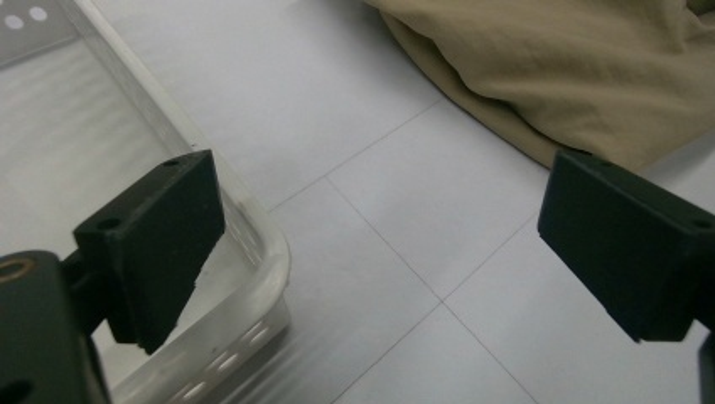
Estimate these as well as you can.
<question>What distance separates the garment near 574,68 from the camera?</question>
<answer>20.4 cm, roughly.</answer>
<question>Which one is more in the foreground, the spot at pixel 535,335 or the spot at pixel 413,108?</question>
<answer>I'd say the spot at pixel 535,335.</answer>
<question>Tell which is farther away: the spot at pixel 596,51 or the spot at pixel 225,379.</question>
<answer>Farther: the spot at pixel 596,51</answer>
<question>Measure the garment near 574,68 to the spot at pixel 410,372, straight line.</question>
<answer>roughly 18.5 cm</answer>
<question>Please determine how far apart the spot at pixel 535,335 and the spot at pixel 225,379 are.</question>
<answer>Somewhere around 13.8 cm.</answer>
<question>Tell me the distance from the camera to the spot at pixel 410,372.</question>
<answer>Somewhere near 15.7 cm.</answer>
